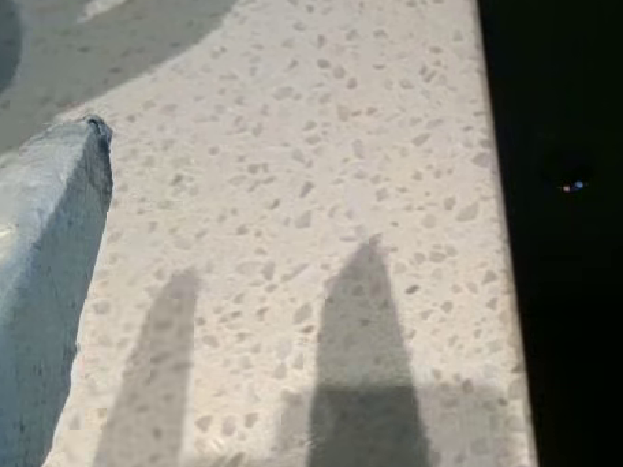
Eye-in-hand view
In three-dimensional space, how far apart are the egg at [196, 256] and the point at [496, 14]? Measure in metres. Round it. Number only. Not in the image
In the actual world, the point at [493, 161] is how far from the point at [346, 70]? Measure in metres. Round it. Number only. 0.05
